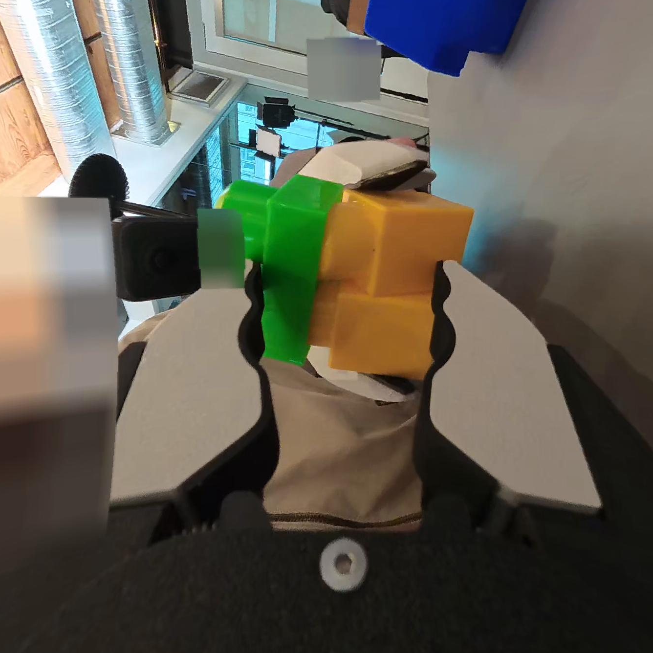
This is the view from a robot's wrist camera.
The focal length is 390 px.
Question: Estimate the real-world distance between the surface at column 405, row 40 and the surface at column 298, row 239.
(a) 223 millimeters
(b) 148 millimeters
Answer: a

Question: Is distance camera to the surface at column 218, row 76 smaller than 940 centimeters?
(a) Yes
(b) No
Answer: a

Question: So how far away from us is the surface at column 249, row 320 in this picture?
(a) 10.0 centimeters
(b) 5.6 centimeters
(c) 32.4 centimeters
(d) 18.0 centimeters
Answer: a

